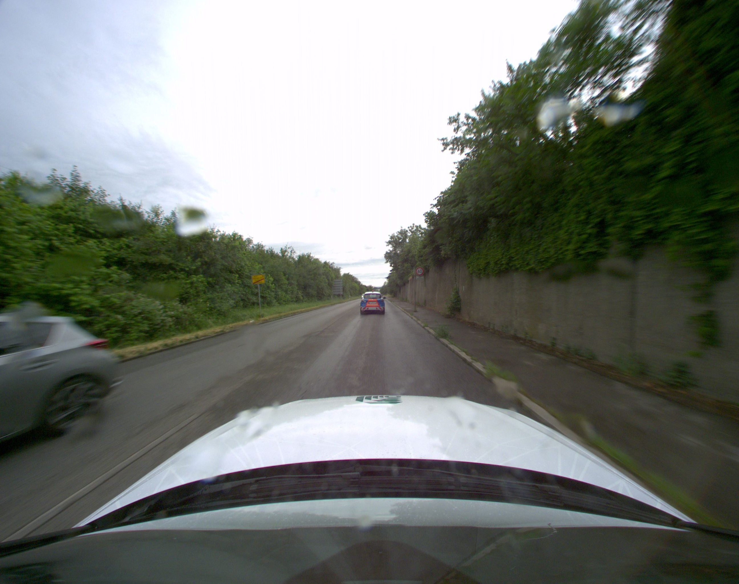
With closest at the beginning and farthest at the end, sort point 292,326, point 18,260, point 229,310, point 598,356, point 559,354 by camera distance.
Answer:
point 598,356, point 559,354, point 18,260, point 292,326, point 229,310

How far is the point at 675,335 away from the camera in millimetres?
3874

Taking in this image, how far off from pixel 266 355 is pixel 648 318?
7517 mm

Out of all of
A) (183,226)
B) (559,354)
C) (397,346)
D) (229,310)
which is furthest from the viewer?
(229,310)

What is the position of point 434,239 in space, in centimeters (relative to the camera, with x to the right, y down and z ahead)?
(391, -329, 1801)

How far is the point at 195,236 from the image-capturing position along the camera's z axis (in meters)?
18.8

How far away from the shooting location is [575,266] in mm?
5769

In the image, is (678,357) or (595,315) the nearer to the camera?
(678,357)

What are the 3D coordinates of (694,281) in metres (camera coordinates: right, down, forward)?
(4.23, -0.12, 3.66)

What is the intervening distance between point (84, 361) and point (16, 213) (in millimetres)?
9593

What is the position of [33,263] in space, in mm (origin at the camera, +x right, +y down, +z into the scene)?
(-10740, -823, 8705)

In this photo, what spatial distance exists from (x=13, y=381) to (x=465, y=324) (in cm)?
1128

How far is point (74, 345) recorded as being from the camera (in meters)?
3.39

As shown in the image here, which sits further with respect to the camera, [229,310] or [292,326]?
[229,310]

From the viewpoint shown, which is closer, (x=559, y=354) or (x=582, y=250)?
(x=582, y=250)

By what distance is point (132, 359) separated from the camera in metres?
4.09

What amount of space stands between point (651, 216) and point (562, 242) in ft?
6.23

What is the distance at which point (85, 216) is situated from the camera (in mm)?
14346

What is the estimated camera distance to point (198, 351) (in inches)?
320

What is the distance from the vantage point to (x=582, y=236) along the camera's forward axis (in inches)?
210

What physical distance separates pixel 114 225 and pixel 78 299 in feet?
39.0

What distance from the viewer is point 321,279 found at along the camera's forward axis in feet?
168

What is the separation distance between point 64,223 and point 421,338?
1903cm
